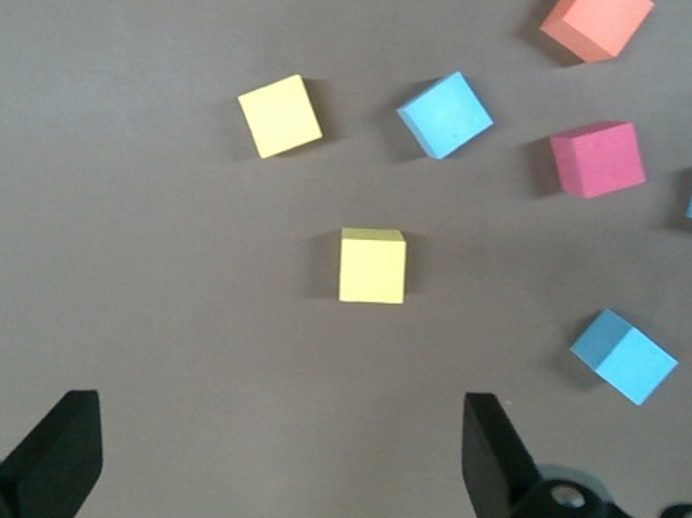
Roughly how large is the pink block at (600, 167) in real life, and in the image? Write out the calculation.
True span ≈ 6.8 cm
Opposite edges: (590, 124), (607, 192)
Span in the image = √((607 − 590)² + (192 − 124)²) = 70 px
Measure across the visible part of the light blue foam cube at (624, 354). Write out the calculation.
True span ≈ 5.6 cm
Opposite edges: (605, 378), (642, 334)
Span in the image = √((642 − 605)² + (378 − 334)²) = 57 px
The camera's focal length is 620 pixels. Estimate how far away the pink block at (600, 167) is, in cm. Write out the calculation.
Distance = focal length × true span ÷ span in the image = 620 × 6.8 ÷ 70 = 60.2 cm
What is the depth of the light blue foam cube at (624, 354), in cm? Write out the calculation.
Distance = focal length × true span ÷ span in the image = 620 × 5.6 ÷ 57 = 60.9 cm
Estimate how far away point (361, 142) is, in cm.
64.3
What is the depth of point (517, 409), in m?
0.679
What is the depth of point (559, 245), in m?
0.656
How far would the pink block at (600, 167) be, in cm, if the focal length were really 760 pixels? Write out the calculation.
Distance = focal length × true span ÷ span in the image = 760 × 6.8 ÷ 70 = 73.8 cm
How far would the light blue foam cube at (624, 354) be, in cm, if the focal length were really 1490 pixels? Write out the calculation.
Distance = focal length × true span ÷ span in the image = 1490 × 5.6 ÷ 57 = 146.4 cm
